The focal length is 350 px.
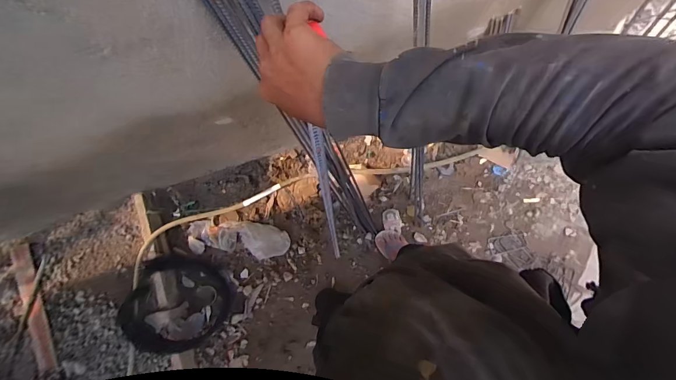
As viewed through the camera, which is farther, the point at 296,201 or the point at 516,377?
the point at 296,201

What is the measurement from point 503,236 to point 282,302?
0.995 meters

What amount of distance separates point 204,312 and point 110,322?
0.422 metres

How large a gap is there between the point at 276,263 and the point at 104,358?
2.904ft

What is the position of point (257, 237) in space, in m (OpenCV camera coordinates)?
(-0.348, 0.206, 1.510)

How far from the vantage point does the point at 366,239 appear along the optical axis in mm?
1498

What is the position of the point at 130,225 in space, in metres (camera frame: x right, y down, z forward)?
(-0.933, 0.159, 1.565)

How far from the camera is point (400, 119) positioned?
28.7cm

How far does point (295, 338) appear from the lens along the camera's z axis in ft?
5.146

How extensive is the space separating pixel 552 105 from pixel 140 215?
168.7 cm

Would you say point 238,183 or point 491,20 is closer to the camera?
point 491,20

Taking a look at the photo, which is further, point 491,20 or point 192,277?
point 192,277

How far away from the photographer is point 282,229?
1.572 meters

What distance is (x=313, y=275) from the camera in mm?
1522

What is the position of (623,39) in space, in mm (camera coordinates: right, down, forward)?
(186, -98, 227)

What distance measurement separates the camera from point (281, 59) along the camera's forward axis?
0.318 m

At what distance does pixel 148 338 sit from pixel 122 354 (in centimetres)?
19.9

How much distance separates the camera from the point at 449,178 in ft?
4.835

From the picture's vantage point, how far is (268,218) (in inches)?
62.43

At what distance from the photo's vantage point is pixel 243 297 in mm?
1572

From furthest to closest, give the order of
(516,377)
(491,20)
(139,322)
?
(139,322) → (491,20) → (516,377)

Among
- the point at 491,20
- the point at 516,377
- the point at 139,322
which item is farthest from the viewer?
the point at 139,322

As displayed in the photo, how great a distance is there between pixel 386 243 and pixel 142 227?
1.091m
